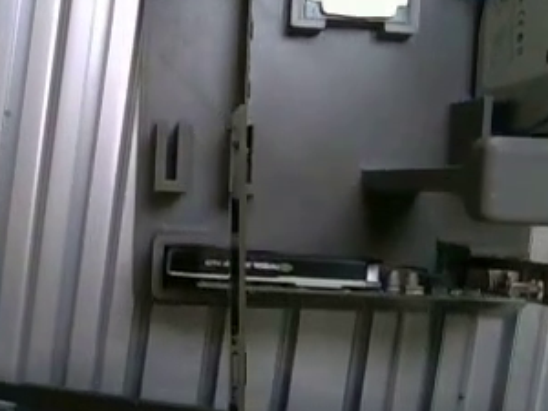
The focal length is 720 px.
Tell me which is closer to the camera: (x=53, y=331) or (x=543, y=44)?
(x=543, y=44)

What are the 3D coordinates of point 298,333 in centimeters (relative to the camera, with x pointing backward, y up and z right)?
(-38.5, -6.8, 1.2)

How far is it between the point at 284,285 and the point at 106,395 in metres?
0.120

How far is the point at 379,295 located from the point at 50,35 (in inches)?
8.17

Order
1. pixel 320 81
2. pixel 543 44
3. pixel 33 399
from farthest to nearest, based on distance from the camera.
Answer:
pixel 320 81 → pixel 33 399 → pixel 543 44

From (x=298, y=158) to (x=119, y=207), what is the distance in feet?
0.313

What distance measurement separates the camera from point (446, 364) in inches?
15.75

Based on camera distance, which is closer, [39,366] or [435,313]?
[39,366]

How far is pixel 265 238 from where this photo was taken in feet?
1.216

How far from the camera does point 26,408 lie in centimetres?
34.6

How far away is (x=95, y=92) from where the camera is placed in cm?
36.5

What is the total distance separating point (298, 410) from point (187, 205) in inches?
4.94

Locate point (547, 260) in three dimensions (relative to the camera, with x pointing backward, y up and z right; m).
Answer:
(-0.407, -0.030, 0.145)

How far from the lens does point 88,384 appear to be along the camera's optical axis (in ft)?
1.201

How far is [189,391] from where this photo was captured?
376 millimetres

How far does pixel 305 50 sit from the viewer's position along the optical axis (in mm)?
373

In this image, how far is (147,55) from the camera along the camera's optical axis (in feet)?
1.191

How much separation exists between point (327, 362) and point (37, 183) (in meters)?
0.180

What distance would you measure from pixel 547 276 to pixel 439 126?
0.106 metres

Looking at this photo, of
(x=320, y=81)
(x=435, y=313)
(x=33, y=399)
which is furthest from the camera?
(x=435, y=313)

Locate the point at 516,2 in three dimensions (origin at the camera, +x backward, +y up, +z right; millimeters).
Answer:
(-347, 92, 109)

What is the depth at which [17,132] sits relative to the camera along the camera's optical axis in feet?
1.176

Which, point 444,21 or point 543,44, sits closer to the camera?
point 543,44
